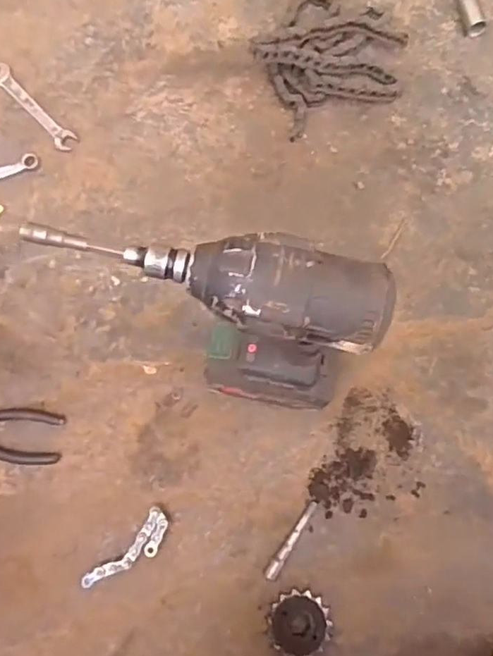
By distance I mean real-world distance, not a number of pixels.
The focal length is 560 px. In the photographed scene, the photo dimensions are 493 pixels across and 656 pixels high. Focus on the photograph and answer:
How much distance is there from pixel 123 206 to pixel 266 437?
30.1 cm

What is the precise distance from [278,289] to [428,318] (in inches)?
13.02

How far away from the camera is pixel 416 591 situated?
20.69 inches

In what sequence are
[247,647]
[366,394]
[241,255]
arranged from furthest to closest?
[366,394], [247,647], [241,255]

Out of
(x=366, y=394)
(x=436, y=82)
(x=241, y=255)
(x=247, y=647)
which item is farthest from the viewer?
(x=436, y=82)

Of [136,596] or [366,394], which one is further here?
[366,394]

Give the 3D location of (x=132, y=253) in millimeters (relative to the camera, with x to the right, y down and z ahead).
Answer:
(-70, -46, 343)

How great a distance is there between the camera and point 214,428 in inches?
21.99

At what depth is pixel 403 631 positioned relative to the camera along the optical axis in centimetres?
51.7

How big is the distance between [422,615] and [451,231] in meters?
0.402

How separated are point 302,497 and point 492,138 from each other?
483 millimetres

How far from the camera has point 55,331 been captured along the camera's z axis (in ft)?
1.914

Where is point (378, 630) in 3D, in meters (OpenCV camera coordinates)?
(0.124, 0.284, 0.519)

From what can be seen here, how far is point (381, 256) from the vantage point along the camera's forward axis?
619 millimetres

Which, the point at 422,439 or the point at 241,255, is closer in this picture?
the point at 241,255

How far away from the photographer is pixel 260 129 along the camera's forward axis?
2.154 ft

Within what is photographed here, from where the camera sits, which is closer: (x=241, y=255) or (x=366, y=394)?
(x=241, y=255)

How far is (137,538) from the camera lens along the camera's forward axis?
516 millimetres

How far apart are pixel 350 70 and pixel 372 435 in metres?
0.429

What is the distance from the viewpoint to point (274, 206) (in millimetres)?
626

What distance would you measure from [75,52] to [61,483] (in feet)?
1.685

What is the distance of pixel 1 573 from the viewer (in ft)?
1.723

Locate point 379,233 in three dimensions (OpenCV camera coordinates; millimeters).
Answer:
(150, -107, 628)
